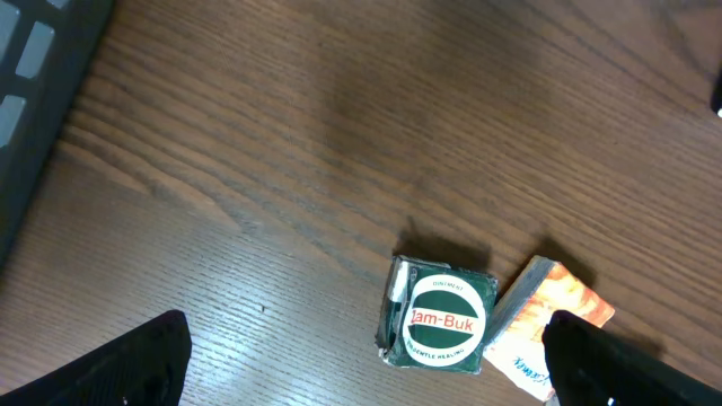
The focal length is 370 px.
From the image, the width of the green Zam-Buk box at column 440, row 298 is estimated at 62 mm.
